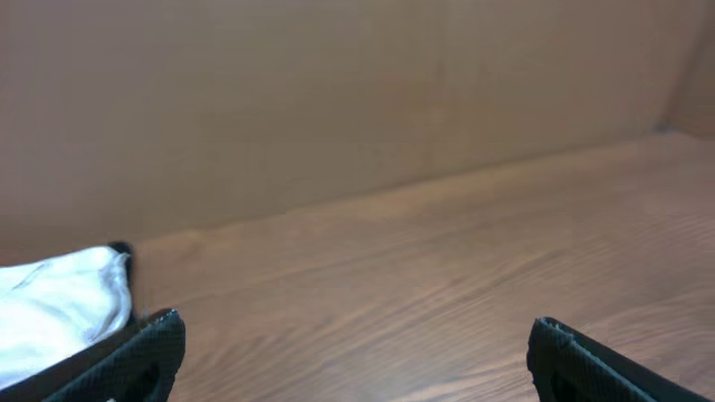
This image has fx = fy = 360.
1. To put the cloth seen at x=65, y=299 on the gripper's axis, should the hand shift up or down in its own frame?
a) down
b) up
a
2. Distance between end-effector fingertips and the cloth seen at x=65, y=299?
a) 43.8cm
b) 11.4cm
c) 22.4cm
a
